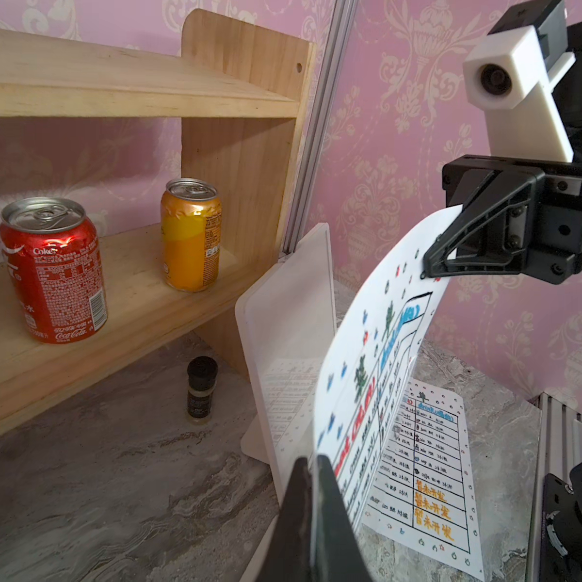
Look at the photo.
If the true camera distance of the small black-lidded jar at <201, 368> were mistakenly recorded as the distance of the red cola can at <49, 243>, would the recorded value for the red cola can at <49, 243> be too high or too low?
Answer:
Too high.
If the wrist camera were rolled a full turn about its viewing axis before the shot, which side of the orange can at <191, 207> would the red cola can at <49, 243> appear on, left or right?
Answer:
Left.
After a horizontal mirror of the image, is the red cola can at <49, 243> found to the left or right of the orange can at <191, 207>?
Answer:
Right.
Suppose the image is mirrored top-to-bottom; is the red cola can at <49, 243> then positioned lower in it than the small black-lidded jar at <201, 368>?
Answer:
Yes.
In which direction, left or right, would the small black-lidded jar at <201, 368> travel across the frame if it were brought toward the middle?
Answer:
Right.
